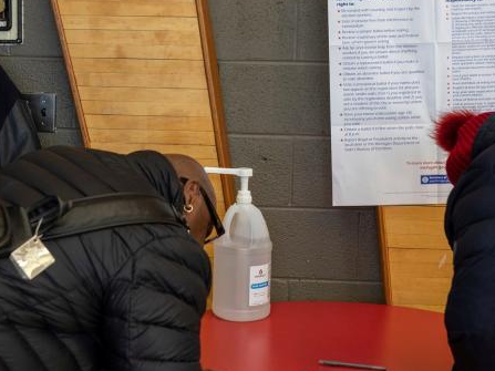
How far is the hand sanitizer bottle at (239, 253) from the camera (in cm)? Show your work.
Edges: (237, 168), (244, 322)
Real size ≈ 39.3 cm
Size in pixels = √((244 - 237)² + (322 - 168)²) = 154 px
Focal length ≈ 880 px
Depth = focal length × real size / size in pixels = 880 × 39.3 / 154 = 224.6 cm
